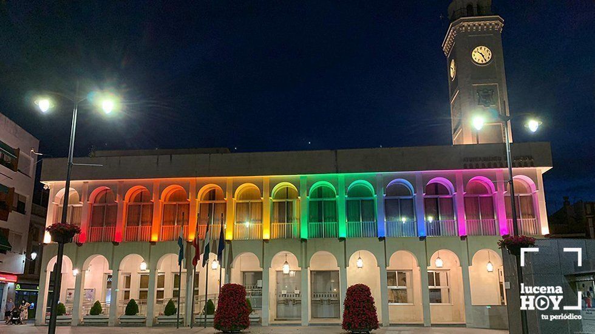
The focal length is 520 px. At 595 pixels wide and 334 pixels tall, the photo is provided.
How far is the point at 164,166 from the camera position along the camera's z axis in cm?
2844

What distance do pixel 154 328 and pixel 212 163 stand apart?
8953 millimetres

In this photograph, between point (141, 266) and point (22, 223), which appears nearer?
point (141, 266)

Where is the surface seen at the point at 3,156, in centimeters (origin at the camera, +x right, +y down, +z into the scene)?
(-1942, -70, 3422)

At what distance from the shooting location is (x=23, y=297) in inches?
1656

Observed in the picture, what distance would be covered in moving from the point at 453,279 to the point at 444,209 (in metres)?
3.94

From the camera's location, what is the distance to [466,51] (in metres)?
31.5

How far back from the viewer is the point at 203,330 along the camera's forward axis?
24.0 meters

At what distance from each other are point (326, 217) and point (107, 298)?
14575 mm

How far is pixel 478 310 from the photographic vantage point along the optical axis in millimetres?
25078

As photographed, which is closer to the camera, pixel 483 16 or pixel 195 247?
pixel 195 247

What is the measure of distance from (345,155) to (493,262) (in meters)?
10.00

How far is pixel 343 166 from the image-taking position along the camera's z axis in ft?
90.5

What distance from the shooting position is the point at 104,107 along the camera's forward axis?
15156 millimetres

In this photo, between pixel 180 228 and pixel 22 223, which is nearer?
pixel 180 228

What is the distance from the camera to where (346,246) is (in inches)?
1062

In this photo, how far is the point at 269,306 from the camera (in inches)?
1075

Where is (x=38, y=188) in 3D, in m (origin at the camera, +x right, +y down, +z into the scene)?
(-24.95, 2.08, 49.84)

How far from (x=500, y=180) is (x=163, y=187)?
18.2 meters

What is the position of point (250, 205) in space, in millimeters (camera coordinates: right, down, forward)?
(-2635, 2159, 28969)

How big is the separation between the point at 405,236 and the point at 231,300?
34.0 feet
